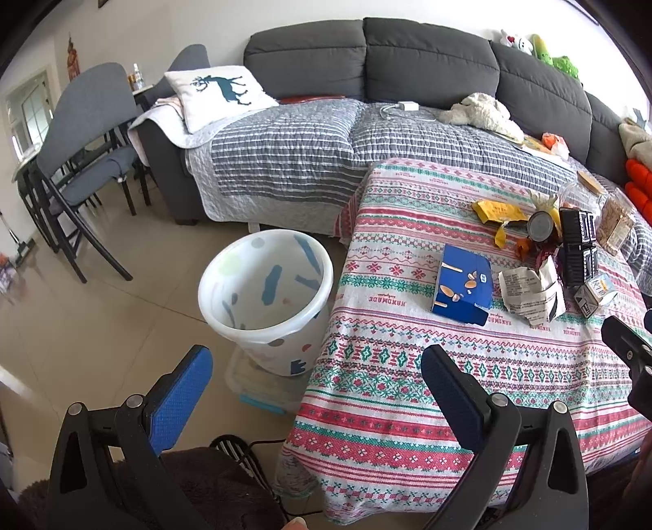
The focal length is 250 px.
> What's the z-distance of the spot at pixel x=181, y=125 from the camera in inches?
24.9
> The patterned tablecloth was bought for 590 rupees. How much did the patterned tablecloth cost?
The patterned tablecloth cost 590 rupees.
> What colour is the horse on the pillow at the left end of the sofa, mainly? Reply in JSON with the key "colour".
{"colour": "dark blue"}
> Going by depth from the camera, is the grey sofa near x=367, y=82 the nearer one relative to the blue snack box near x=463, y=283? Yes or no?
no
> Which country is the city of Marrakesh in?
Marrakesh is in Morocco.
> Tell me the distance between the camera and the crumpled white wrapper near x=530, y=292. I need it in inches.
8.7
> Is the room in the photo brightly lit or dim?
The room is brightly lit.
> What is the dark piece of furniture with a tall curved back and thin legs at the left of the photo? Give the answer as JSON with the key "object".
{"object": "chair"}
